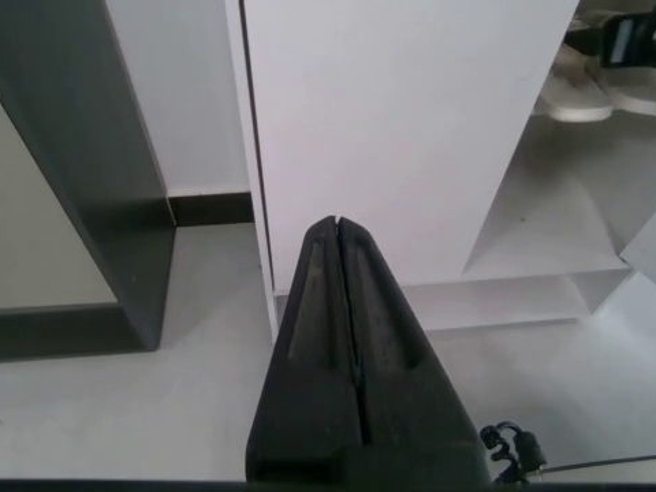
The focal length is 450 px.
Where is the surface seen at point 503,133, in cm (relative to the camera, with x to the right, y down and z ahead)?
(15.0, -9.7, 39.3)

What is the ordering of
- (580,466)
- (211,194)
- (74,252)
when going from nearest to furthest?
(74,252) → (580,466) → (211,194)

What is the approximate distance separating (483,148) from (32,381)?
62.0 cm

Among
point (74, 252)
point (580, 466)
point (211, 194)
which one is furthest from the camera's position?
point (211, 194)

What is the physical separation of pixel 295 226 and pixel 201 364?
27.5 cm

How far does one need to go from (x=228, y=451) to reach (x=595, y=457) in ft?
1.456

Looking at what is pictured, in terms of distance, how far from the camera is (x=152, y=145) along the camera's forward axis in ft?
2.076

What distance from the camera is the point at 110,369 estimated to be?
1.915 feet

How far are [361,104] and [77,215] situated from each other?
0.274 metres

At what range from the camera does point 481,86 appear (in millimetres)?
357

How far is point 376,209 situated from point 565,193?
33.2 cm

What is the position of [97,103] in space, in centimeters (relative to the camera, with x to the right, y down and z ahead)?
(-24.3, -15.1, 45.5)

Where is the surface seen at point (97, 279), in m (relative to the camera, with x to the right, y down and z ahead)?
(-0.250, 0.037, 0.466)

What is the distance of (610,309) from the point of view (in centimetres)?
68.2

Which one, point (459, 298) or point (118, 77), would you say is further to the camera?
point (459, 298)

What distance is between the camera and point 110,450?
52.3cm

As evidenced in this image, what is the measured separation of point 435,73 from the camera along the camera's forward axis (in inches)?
13.52

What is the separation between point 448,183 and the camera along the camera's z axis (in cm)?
43.1

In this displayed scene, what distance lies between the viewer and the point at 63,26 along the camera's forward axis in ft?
1.273

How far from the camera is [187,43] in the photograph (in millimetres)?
535

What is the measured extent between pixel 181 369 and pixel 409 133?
430 millimetres

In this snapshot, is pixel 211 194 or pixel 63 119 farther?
pixel 211 194
